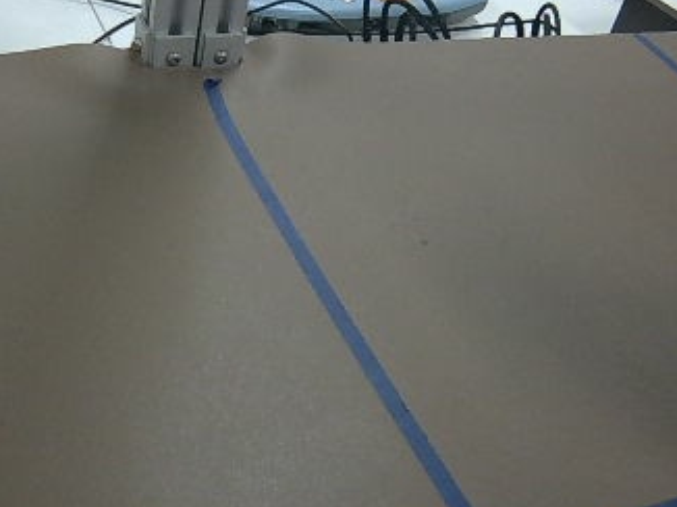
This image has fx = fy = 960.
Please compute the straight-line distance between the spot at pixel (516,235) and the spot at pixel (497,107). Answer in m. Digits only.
0.142
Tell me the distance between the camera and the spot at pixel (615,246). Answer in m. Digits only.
0.576
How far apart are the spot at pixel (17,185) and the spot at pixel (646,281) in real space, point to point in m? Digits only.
0.352
